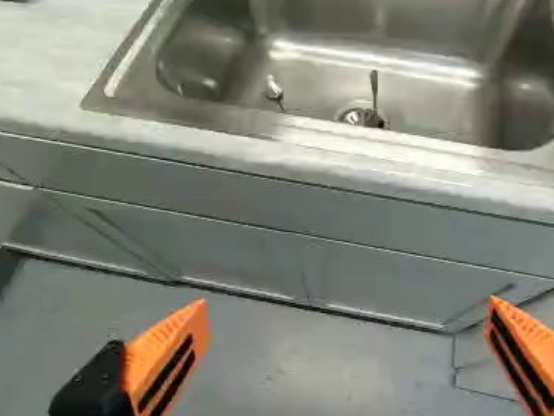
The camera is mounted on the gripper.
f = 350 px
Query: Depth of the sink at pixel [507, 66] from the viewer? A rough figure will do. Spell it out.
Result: Fifty-nine centimetres.
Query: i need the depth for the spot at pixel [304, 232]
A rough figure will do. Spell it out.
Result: Fifty-six centimetres.
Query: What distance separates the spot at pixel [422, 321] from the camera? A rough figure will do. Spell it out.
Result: Ninety-four centimetres.
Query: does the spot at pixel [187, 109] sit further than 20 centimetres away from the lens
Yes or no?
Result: Yes.
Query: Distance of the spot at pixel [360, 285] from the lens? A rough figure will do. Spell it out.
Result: Seventy-seven centimetres.
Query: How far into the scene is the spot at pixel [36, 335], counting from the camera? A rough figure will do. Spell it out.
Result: One hundred twenty-five centimetres.
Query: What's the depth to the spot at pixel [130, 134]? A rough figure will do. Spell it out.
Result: Forty-five centimetres.
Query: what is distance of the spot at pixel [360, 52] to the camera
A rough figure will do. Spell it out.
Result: Seventy-five centimetres.
